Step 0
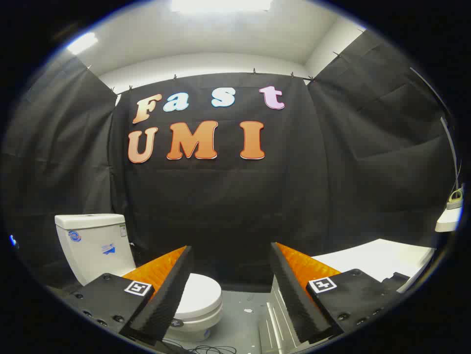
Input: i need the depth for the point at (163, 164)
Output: 124.4 cm
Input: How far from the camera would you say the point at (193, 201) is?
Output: 117.9 cm
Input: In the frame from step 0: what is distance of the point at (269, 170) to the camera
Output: 114.7 cm
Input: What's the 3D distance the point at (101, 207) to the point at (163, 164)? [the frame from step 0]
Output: 78.2 cm
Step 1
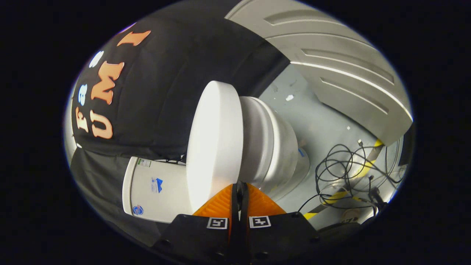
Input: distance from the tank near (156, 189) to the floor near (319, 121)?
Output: 92.4 cm
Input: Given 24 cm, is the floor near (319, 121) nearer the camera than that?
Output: no
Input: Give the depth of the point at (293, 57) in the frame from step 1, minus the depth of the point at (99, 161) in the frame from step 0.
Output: -87.7 cm
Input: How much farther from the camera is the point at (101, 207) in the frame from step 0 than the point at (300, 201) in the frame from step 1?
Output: 54.4 cm
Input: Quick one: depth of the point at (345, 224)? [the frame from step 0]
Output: 92.0 cm
